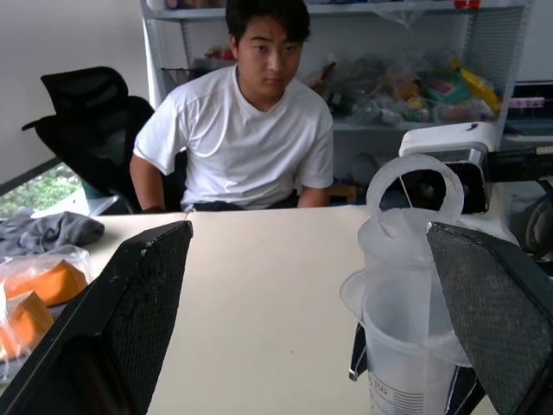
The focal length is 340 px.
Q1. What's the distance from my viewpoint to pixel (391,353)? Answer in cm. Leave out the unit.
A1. 14.7

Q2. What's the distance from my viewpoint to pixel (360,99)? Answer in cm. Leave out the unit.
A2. 154.8

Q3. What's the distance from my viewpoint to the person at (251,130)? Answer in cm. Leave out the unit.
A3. 93.6

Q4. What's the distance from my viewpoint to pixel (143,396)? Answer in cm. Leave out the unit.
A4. 6.7

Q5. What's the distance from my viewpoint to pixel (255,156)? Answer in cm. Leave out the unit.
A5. 97.1

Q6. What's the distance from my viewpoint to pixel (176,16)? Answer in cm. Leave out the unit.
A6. 129.1

